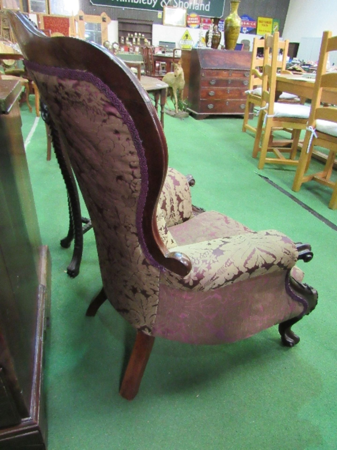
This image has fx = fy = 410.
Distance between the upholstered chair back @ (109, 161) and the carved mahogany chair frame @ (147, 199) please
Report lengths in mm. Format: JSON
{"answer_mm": 115}
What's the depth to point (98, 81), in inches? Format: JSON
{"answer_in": 30.6}
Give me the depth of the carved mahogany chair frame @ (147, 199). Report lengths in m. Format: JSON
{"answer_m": 0.897}
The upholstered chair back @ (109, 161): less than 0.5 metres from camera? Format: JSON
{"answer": false}
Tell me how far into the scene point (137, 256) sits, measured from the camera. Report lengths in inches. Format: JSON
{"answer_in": 40.4}
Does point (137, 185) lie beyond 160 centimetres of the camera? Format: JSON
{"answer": false}
